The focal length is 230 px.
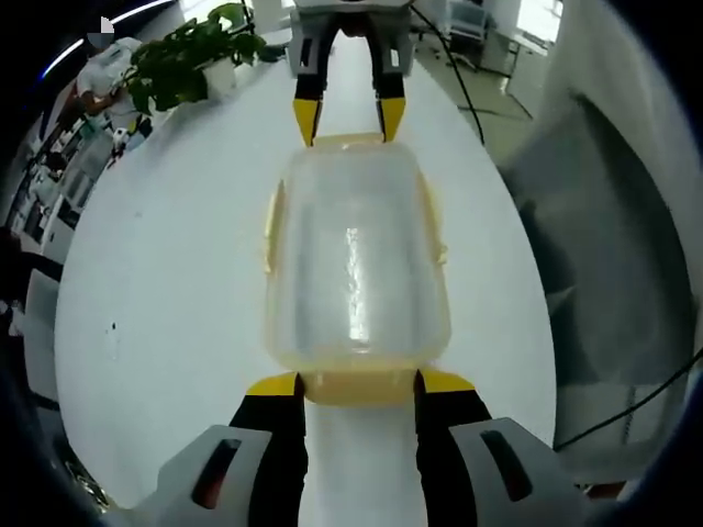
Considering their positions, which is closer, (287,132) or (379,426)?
(379,426)

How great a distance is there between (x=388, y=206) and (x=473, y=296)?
12.2 centimetres

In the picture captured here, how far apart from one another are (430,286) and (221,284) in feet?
0.687

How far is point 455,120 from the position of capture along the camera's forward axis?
30.8 cm

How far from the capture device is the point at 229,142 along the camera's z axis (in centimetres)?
31.7

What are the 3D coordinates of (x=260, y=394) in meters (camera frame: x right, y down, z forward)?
(-0.039, 0.053, 0.079)

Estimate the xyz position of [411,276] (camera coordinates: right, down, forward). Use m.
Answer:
(0.046, 0.010, 0.197)

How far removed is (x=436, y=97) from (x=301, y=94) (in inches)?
12.86

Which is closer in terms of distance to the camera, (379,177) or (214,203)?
(379,177)

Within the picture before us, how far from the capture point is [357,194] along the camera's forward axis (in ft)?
0.760

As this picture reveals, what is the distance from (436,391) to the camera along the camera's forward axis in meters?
0.082

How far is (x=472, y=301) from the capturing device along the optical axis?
0.200 metres

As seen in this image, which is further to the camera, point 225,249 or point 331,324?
point 225,249

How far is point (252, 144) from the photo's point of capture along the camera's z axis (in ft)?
1.004

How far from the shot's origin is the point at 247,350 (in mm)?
192

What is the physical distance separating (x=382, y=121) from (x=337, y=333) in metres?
0.181

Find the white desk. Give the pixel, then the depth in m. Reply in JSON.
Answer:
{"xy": [165, 286], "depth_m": 0.221}

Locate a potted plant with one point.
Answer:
(181, 70)

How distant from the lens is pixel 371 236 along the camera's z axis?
0.214 metres
